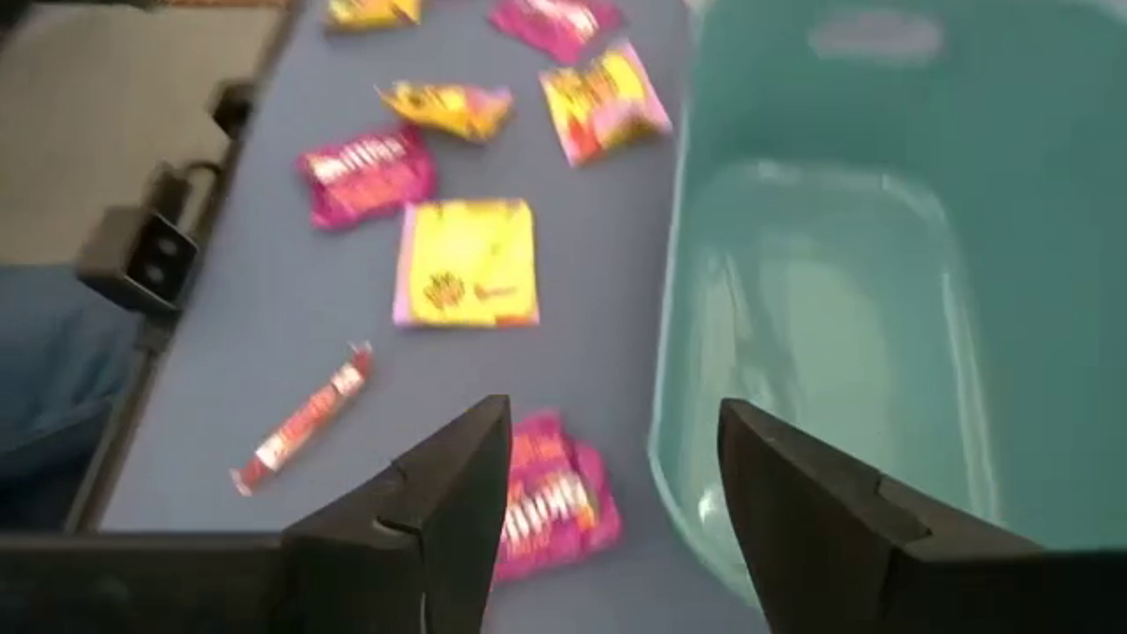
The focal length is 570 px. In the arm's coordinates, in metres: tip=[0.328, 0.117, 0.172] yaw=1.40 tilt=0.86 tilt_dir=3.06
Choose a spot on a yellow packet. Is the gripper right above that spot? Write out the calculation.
Yellow packet: pixel (467, 252)
Going straight down, the gripper lands at: (631, 540)
Offset right in the image ≈ -0.087 m
Offset up in the image ≈ 0.157 m
Image right, in the arm's axes = (cos(yaw), sin(yaw)) = (cos(1.40), sin(1.40)) = (0.170, 0.985)
Image up, in the arm's axes = (-sin(yaw), cos(yaw)) = (-0.985, 0.170)
Move = offset right × image right + offset up × image up = -0.087 × (0.170, 0.985) + 0.157 × (-0.985, 0.170) = (-0.169, -0.059) m
New position = tip + move = (0.328, 0.117) + (-0.169, -0.059) = (0.159, 0.058) m
Length of the move = √((-0.169)² + (-0.059)²) = 0.179 m
Lined up (within 0.02 m)? 0.179 ≥ 0.02, so no
